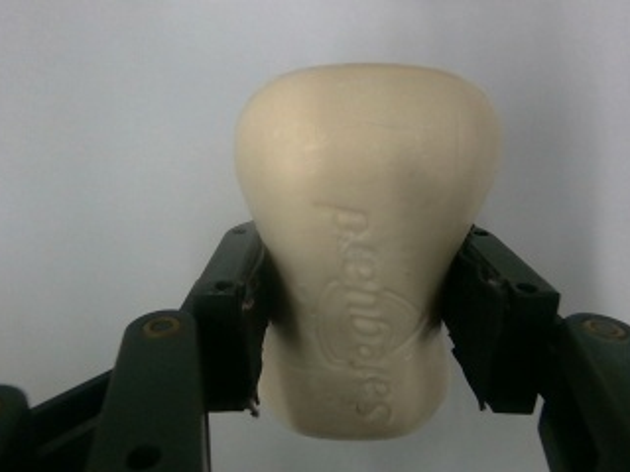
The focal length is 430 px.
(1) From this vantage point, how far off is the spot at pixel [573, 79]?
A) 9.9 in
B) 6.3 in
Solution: B
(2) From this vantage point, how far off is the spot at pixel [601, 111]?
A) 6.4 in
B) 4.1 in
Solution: A
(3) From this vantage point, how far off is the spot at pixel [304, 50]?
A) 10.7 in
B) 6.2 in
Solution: B
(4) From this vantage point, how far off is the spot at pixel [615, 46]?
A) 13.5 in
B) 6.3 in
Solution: B
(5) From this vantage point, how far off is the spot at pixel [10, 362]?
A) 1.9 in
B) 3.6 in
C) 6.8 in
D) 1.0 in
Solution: C
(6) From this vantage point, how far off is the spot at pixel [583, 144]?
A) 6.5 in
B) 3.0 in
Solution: A
